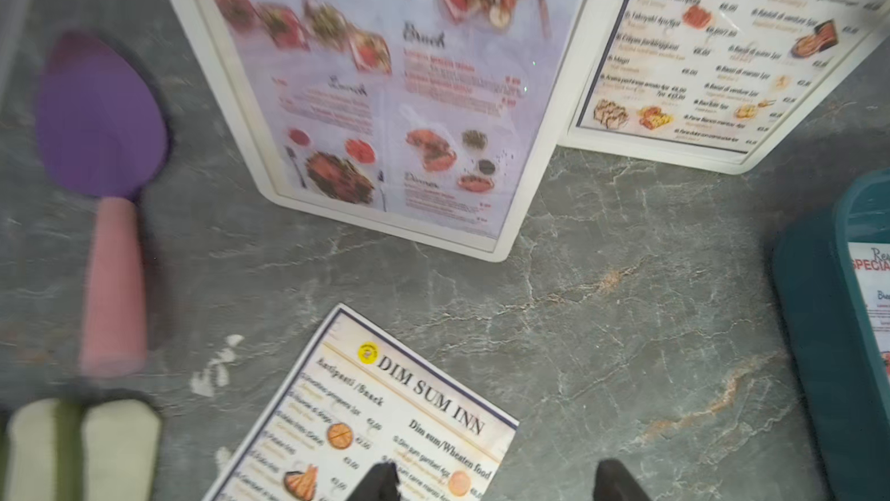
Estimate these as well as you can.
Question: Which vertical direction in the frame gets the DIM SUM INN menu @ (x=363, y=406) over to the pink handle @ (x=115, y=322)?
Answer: Up.

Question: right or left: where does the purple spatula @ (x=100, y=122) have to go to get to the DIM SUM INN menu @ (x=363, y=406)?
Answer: Right.

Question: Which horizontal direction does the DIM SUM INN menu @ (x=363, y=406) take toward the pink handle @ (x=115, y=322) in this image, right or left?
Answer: Left.

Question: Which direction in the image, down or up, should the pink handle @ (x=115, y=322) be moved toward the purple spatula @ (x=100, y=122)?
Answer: Up.

